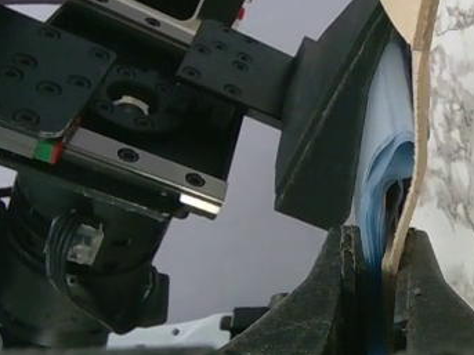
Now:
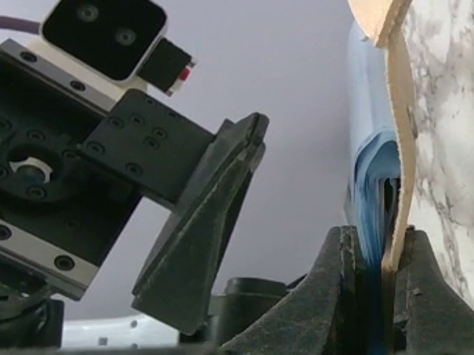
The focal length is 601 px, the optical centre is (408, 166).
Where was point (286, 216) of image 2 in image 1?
[304, 243]
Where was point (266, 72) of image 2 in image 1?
hidden
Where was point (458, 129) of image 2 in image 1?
out of view
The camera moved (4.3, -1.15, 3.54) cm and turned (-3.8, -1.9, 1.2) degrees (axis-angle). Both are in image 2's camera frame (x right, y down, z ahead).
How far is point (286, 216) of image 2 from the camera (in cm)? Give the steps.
Same point in image 1: (304, 243)
Lens distortion: small
Corrected for the turn = (304, 243) rotated by (3.8, 1.9, -1.2) degrees = (326, 204)
Shift in x = 326 - 286 = 40 px
Pixels from centre = 326 - 408 = -82 px
Depth = (focal length * move right - pixels from centre * move ahead) / shift = (601 * 4.3 - (-82) * 3.54) / 40 = (2584.3 - (-290.28)) / 40 = 2874.58 / 40 = 71.9 cm
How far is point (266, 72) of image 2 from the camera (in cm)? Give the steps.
Same point in image 1: hidden, so can't triangulate
Depth by eye: about 65.4 cm
